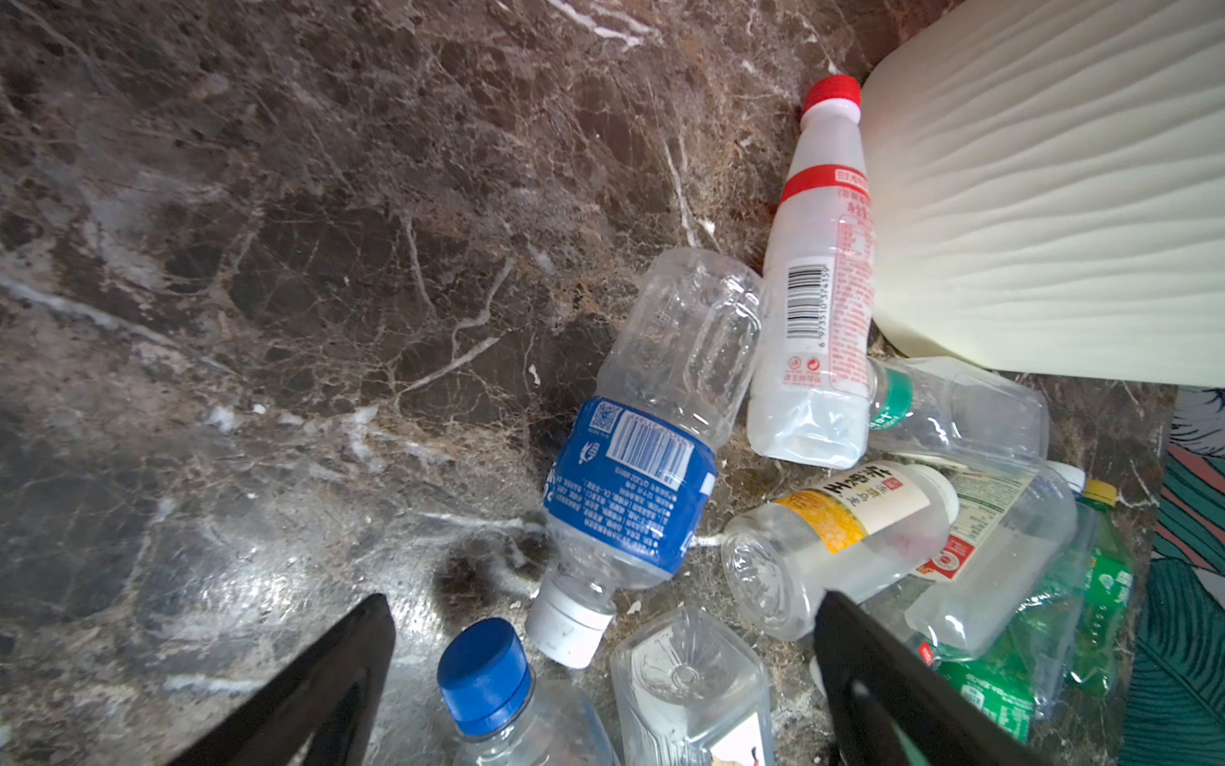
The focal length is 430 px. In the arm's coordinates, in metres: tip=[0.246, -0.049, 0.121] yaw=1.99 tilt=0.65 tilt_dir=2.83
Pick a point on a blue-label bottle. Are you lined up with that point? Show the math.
Blue-label bottle: at (636, 478)
Spot straight below the gripper: (492, 492)
Offset right in the picture ≈ 0.038 m
Offset up in the picture ≈ 0.015 m
Picture right, in the arm's axes = (cos(yaw), sin(yaw)) = (cos(1.99), sin(1.99)) = (-0.407, 0.913)
Picture up, in the arm's axes = (-sin(yaw), cos(yaw)) = (-0.913, -0.407)
Move = offset right * picture right + offset up * picture up = 0.038 * (-0.407, 0.913) + 0.015 * (-0.913, -0.407) = (-0.029, 0.029) m
Goal = tip + move = (0.246, -0.049) + (-0.029, 0.029) = (0.217, -0.020) m
Distance to move = sqrt((-0.029)^2 + 0.029^2) = 0.041 m
Lined up (within 0.02 m)? 0.041 >= 0.02, so no
